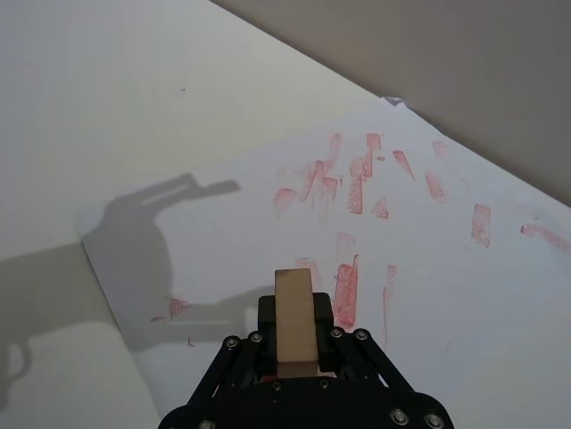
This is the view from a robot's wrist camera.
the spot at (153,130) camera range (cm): 27
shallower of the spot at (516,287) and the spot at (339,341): spot at (339,341)
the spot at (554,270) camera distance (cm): 24
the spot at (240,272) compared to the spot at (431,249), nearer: spot at (240,272)
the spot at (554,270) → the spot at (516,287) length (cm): 4
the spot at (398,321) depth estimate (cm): 20
